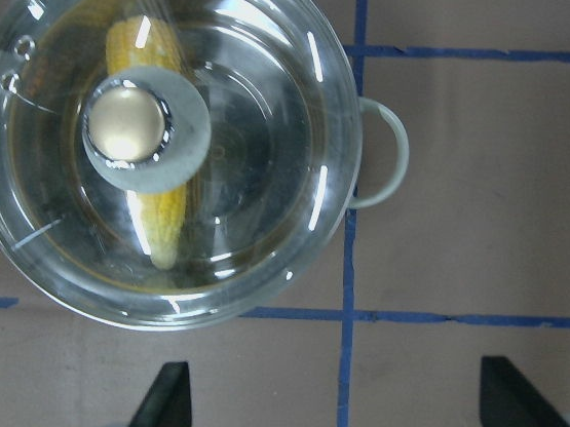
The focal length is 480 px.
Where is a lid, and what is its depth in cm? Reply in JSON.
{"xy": [265, 134], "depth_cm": 38.2}
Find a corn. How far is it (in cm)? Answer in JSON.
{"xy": [162, 223], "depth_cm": 32.5}
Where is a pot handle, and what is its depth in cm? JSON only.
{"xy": [386, 151], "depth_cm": 42.1}
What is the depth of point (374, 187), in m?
0.422
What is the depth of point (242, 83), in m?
0.379
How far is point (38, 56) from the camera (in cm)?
31.3
